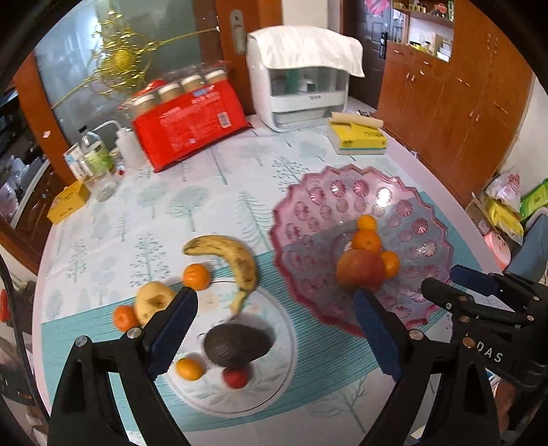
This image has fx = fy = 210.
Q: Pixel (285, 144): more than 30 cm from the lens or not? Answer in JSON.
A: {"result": true}
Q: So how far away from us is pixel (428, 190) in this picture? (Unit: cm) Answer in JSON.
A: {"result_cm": 39.5}
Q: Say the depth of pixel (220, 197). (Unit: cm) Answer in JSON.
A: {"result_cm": 40.7}
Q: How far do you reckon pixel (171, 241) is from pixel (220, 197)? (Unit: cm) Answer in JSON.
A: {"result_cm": 13.0}
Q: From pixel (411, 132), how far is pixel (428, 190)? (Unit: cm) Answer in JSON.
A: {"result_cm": 169.6}
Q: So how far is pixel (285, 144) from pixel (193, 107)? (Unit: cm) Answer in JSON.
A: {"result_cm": 25.4}
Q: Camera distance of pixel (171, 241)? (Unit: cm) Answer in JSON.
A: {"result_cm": 35.2}
